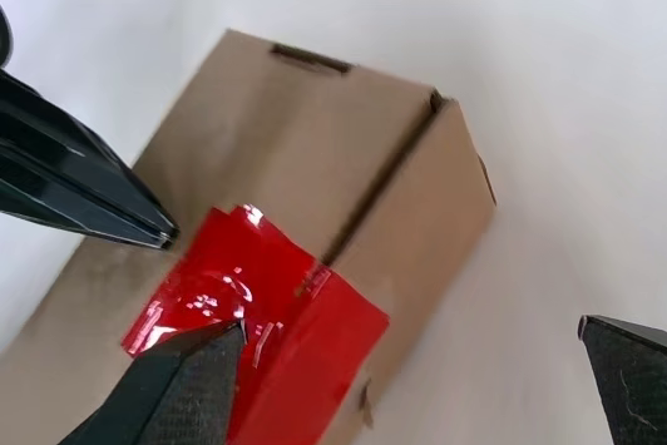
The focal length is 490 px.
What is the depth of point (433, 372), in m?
0.155
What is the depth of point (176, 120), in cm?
14.8
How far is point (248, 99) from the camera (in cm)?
13.9
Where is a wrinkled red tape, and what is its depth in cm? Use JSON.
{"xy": [314, 330], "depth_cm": 11.6}
